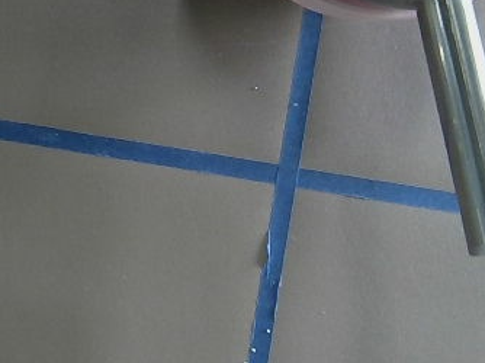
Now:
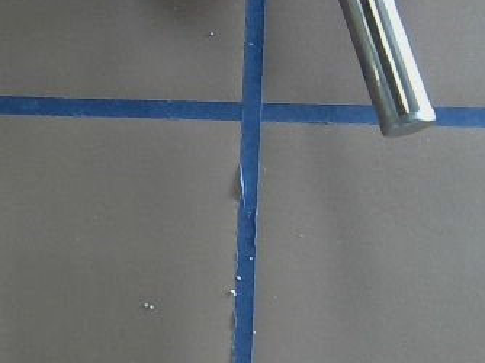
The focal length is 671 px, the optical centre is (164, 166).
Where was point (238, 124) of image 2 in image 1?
[272, 187]
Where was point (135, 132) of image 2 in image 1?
[162, 182]
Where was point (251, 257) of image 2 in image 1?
[269, 330]
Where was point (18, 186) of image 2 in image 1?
[26, 224]
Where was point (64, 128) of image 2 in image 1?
[85, 167]
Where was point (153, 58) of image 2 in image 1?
[190, 105]
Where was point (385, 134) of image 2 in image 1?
[475, 252]
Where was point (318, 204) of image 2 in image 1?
[344, 281]
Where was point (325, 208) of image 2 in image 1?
[351, 286]
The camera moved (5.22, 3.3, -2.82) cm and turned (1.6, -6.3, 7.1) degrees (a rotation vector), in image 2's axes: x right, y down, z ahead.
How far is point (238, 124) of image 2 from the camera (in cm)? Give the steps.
Same point in image 1: (272, 187)
Lens distortion: small
With the camera's turn undone = (272, 187) rotated by (-1.6, 6.3, -7.1) degrees = (352, 188)
Disparity in x = 352 − 238 = 114 px
Pixels from centre = 352 − 164 = 188 px
Depth = (focal length × move right − pixels from centre × move ahead) / disparity = (671 × 5.22 − 188 × (-2.82)) / 114 = (3502.62 − (-530.16)) / 114 = 4032.78 / 114 = 35.4 cm
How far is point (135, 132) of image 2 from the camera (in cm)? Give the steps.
Same point in image 1: (162, 182)
Lens distortion: small
With the camera's turn undone = (162, 182) rotated by (-1.6, 6.3, -7.1) degrees = (239, 196)
Disparity in x = 239 − 135 = 104 px
Pixels from centre = 239 − 164 = 75 px
Depth = (focal length × move right − pixels from centre × move ahead) / disparity = (671 × 5.22 − 75 × (-2.82)) / 104 = (3502.62 − (-211.5)) / 104 = 3714.12 / 104 = 35.7 cm
